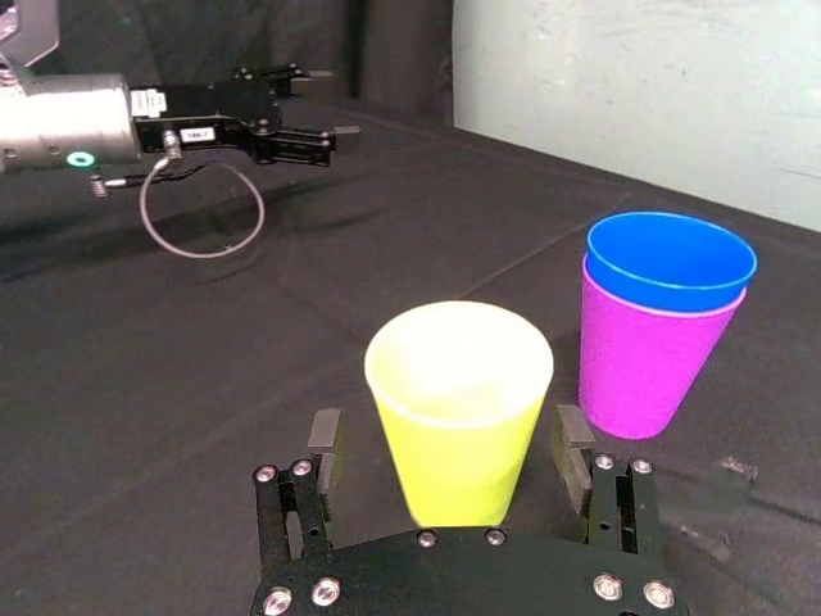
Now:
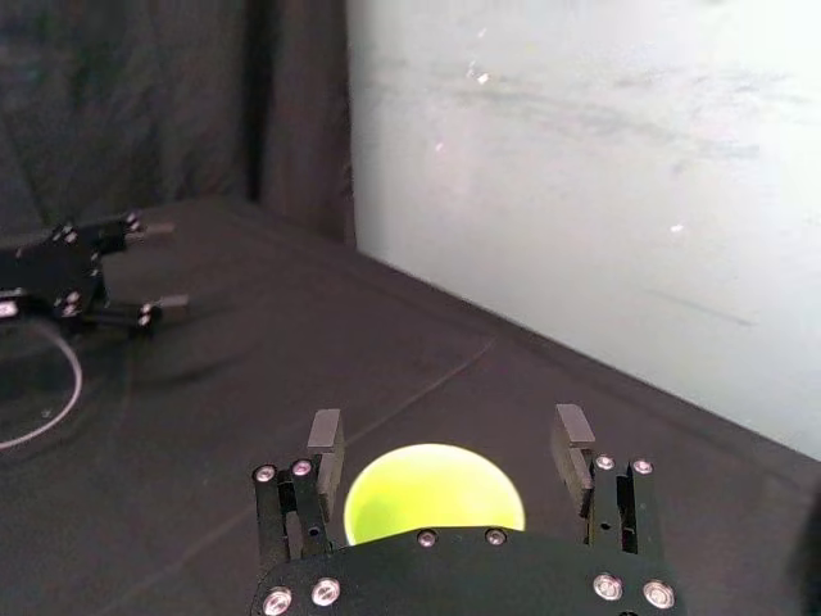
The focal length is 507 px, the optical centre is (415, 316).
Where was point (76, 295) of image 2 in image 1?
[266, 121]
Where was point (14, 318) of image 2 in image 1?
[213, 143]
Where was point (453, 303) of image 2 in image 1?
[579, 168]
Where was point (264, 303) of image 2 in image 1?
[394, 171]
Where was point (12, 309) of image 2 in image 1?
[211, 135]
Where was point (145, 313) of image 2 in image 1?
[324, 138]
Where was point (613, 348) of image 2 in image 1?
hidden
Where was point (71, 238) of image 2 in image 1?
[249, 77]
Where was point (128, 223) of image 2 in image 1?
[292, 69]
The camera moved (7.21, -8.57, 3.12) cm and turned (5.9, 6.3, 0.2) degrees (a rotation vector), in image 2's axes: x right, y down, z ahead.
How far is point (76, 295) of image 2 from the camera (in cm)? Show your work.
Same point in image 1: (266, 121)
Lens distortion: small
Corrected for the turn = (266, 121) rotated by (-5.9, -6.3, -0.2) degrees = (209, 173)
Shift in x = 209 − 76 = 133 px
Pixels from centre = 209 − 415 = -206 px
Depth = (focal length × move right − pixels from centre × move ahead) / shift = (507 × 7.21 − (-206) × 3.12) / 133 = (3655.47 − (-642.72)) / 133 = 4298.19 / 133 = 32.3 cm
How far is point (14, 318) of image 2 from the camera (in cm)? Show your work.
Same point in image 1: (213, 143)
Lens distortion: small
Corrected for the turn = (213, 143) rotated by (-5.9, -6.3, -0.2) degrees = (152, 193)
Shift in x = 152 − 14 = 138 px
Pixels from centre = 152 − 415 = -263 px
Depth = (focal length × move right − pixels from centre × move ahead) / shift = (507 × 7.21 − (-263) × 3.12) / 138 = (3655.47 − (-820.56)) / 138 = 4476.03 / 138 = 32.4 cm
